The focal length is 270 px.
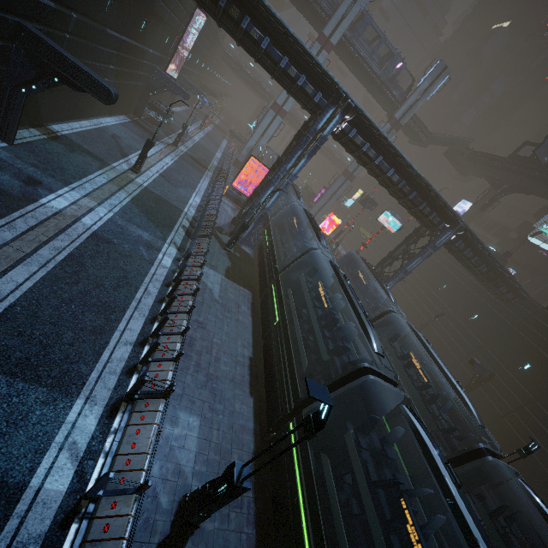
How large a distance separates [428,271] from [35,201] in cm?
4116

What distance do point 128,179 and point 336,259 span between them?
1085 inches

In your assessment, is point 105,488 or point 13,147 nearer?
point 105,488

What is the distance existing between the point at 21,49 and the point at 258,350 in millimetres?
16308

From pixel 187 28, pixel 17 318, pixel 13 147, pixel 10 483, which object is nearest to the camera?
pixel 10 483

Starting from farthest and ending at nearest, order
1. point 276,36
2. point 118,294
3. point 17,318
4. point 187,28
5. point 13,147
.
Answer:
point 187,28, point 276,36, point 13,147, point 118,294, point 17,318

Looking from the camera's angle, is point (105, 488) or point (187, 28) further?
point (187, 28)

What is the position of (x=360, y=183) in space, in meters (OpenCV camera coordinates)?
(20.63, -21.66, 65.69)

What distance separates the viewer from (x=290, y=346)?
11672 millimetres

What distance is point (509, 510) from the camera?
61.9ft

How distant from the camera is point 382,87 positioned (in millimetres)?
37625

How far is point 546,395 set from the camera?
22781 millimetres

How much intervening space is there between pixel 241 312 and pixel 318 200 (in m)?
33.8

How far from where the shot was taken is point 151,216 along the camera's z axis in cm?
1606

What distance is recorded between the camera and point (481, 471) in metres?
10.8

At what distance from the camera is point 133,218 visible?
14.7 metres

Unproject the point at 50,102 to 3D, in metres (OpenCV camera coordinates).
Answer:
(-12.28, -9.45, 15.09)

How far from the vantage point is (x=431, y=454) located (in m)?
6.67

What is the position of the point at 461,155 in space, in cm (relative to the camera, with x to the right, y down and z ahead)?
(3021, -1915, 4425)

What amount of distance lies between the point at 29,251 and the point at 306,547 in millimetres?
12237

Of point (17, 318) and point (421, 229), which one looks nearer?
point (17, 318)

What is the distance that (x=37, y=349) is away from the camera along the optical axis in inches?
295

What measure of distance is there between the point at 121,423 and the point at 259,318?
1078cm
